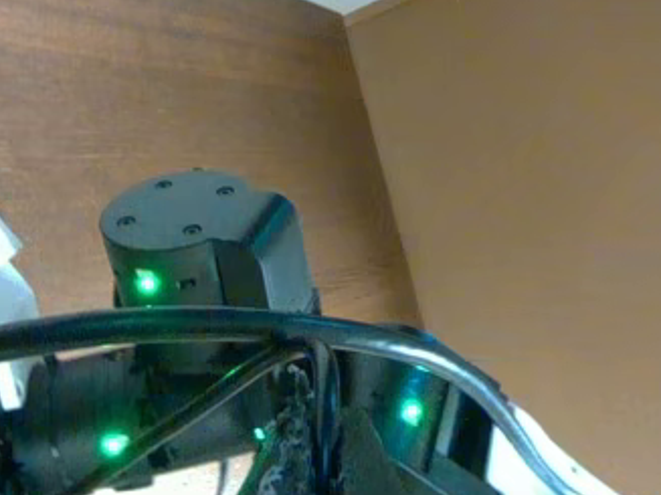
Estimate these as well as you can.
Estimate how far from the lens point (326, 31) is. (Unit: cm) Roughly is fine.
It's 98 cm away.
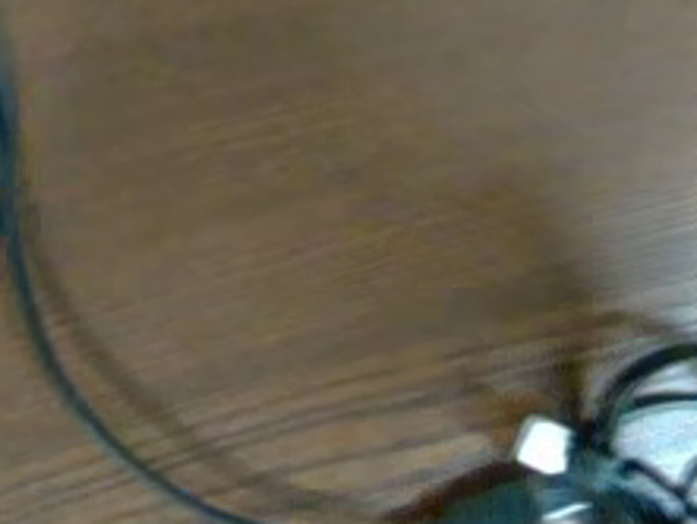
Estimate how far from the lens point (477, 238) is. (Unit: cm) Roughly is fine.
It's 30 cm away.
